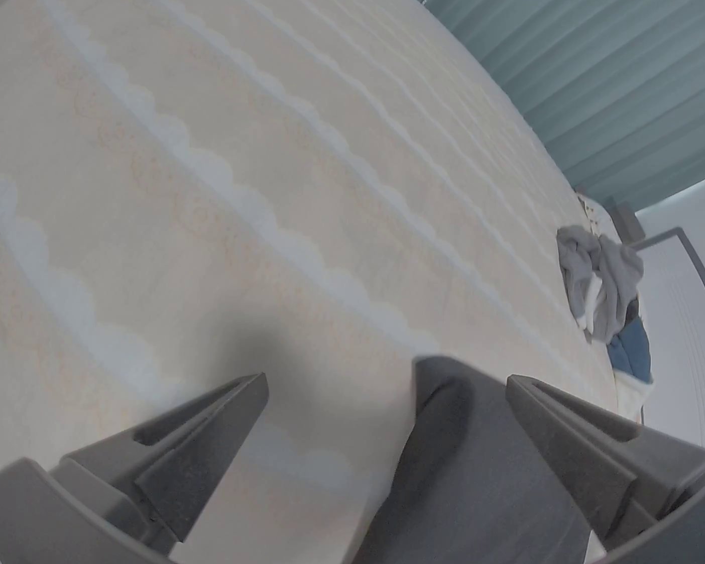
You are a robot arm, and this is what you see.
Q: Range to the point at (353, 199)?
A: 147 millimetres
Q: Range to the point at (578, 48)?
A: 614 millimetres
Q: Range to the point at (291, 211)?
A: 124 millimetres
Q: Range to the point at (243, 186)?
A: 113 millimetres
